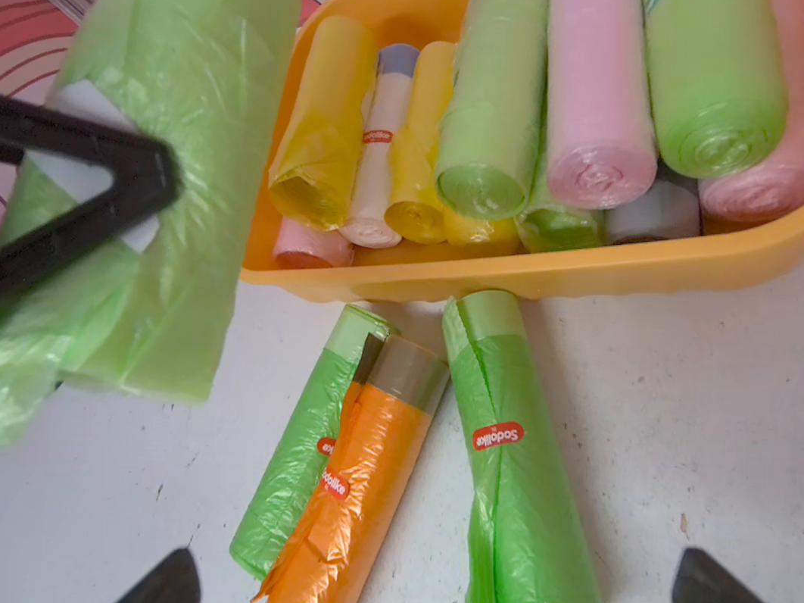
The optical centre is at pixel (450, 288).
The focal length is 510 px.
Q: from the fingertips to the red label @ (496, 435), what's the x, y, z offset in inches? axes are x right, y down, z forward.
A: [1.1, 0.5, 5.6]
